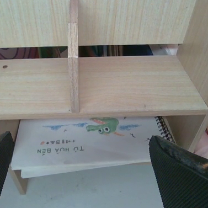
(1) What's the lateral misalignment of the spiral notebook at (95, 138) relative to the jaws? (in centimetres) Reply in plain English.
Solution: 2.3 centimetres to the right.
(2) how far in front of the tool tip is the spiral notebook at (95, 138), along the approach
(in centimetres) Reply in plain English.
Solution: Roughly 14.6 centimetres.
